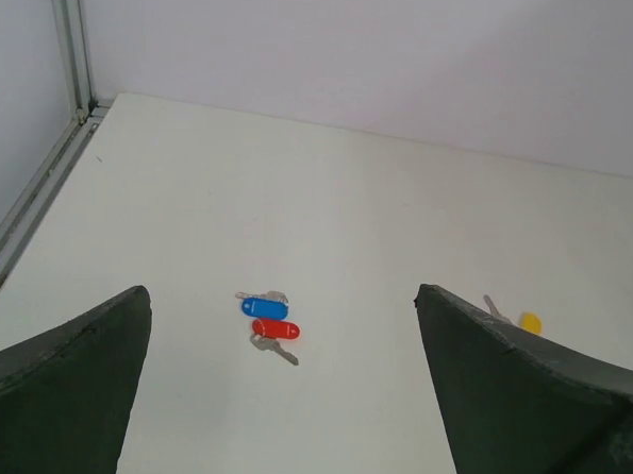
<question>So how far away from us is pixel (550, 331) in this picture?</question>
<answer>The depth is 21.6 in.</answer>
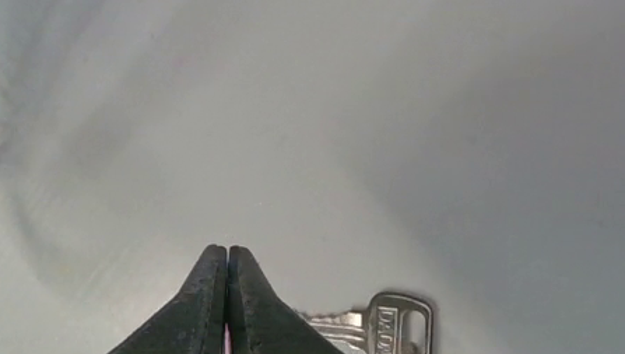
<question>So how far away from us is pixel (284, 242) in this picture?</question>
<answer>The depth is 8.0 in.</answer>
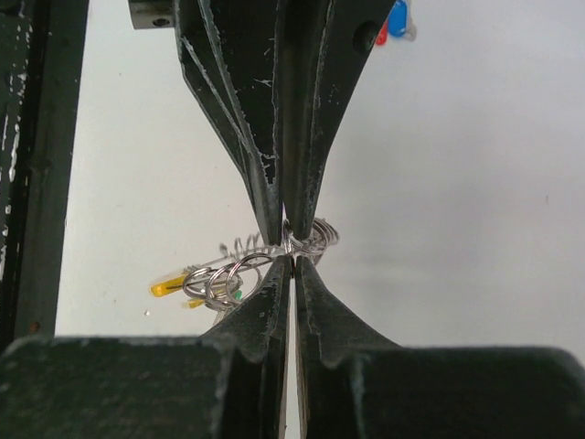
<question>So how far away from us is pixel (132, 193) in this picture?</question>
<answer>The depth is 13.6 in.</answer>
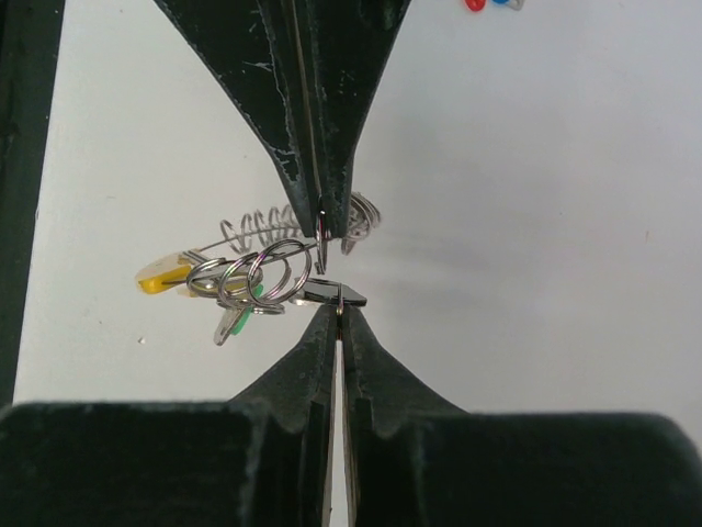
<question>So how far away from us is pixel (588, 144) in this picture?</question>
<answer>The depth is 17.3 in.</answer>
